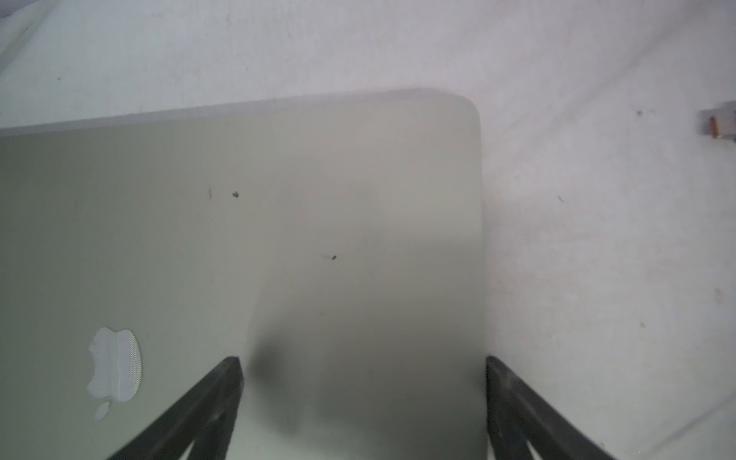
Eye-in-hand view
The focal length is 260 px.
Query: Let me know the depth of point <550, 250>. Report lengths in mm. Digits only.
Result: 97
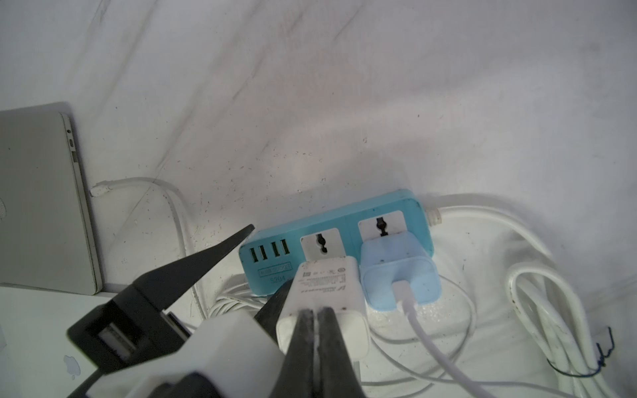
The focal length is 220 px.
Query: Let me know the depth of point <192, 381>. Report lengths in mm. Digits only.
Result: 68
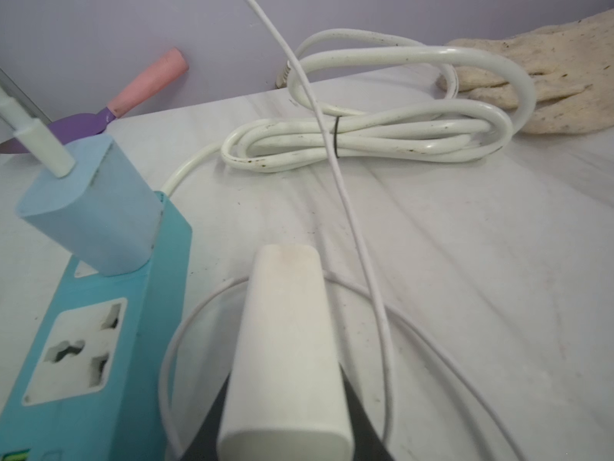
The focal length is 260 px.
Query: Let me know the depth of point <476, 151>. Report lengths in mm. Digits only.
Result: 160
